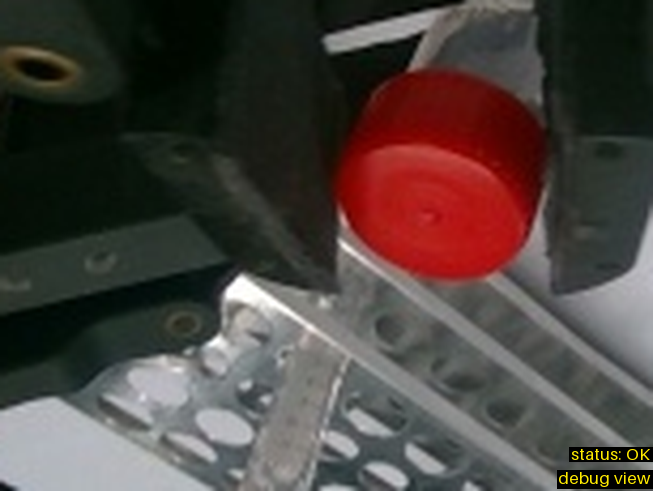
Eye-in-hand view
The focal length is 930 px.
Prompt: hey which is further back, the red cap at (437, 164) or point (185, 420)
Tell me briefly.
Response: Point (185, 420).

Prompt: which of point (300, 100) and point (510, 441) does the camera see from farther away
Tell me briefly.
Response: Point (510, 441) lies farther out.

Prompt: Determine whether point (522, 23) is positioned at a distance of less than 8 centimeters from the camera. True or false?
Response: False.

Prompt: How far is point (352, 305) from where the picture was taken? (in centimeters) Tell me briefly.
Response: Maybe 26.7 centimeters.

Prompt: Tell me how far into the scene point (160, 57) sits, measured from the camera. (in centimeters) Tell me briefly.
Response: Roughly 7.8 centimeters.

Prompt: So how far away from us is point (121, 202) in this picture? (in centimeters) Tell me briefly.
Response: Somewhere near 12.8 centimeters.

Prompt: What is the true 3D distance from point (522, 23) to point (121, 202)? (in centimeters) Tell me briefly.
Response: approx 5.7 centimeters

